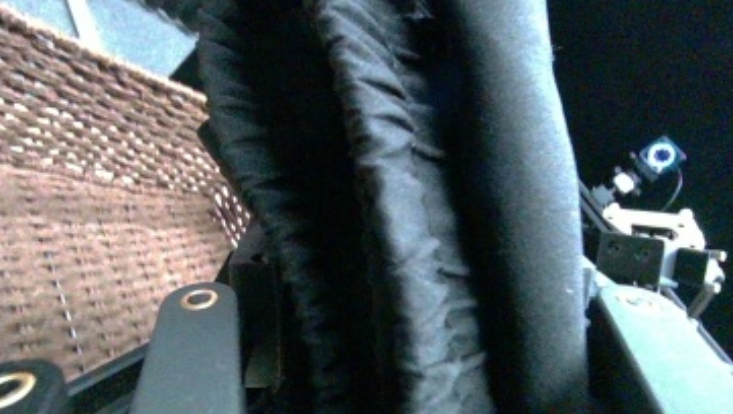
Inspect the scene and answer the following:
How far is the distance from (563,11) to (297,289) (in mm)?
1409

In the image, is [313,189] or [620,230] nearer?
[313,189]

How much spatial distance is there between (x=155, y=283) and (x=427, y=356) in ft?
1.120

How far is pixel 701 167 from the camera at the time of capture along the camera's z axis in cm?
111.2

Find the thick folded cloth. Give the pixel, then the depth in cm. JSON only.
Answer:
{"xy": [409, 195], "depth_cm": 6.5}

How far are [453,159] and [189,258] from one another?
378mm

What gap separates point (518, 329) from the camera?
0.065m

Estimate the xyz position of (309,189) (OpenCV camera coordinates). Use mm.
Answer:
(-10, -3, 79)

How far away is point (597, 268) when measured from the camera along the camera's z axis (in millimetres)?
300

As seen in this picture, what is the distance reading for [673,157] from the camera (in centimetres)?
111.1

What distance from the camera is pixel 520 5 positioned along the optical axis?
2.41 inches

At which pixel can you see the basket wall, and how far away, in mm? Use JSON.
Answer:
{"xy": [45, 203], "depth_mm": 311}

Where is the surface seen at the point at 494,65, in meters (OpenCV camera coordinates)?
(0.018, -0.020, 0.062)

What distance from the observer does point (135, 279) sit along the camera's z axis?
338 millimetres

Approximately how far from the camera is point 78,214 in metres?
0.328

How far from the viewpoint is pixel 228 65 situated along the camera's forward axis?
7.5cm

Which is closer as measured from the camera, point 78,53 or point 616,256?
point 78,53

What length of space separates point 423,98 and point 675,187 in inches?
51.74
